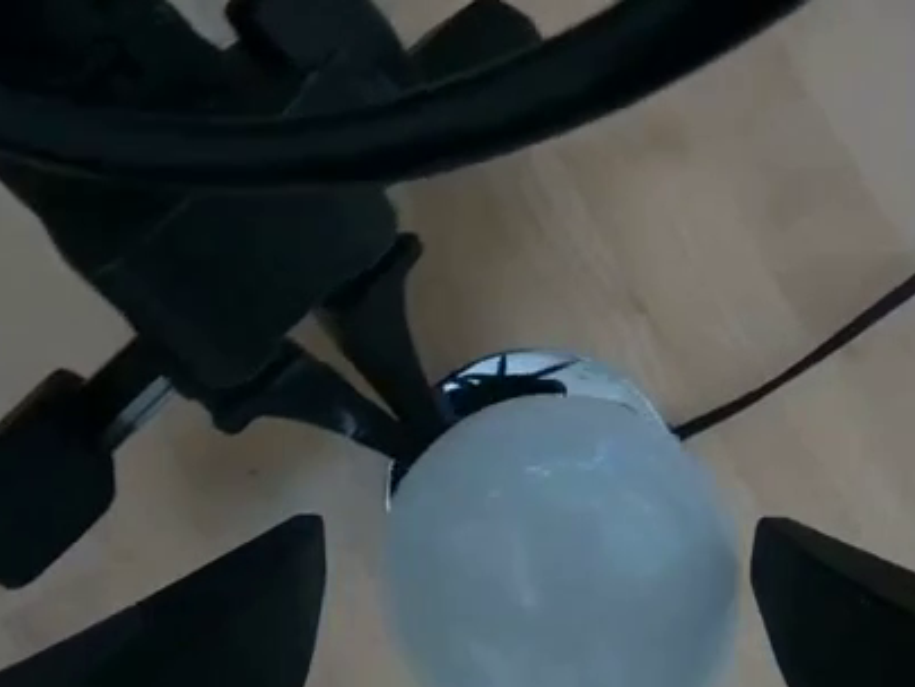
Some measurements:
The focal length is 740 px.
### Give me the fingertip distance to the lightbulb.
0.6 cm

